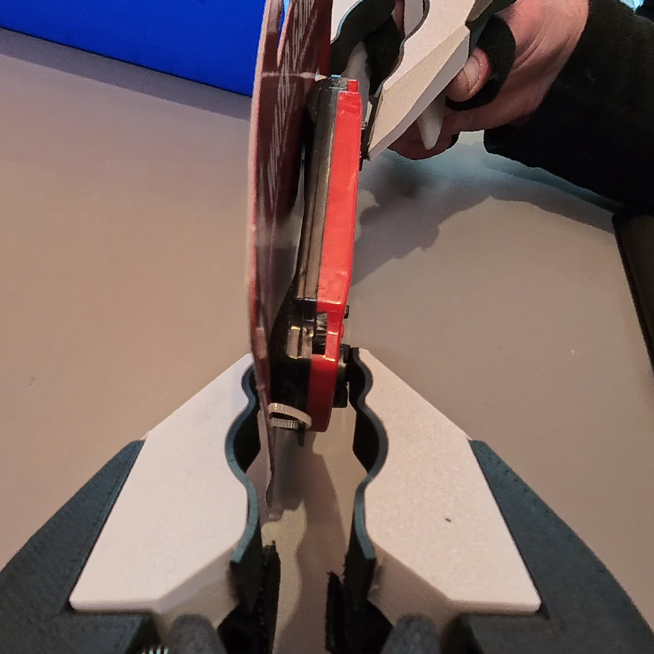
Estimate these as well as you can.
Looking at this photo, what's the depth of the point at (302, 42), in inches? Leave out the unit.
5.4
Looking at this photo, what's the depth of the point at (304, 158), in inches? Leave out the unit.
6.4
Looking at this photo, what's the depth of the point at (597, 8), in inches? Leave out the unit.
12.2
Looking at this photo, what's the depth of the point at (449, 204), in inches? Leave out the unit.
13.3
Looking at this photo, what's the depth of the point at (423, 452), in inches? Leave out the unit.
3.4
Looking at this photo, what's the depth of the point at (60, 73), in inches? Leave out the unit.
12.5
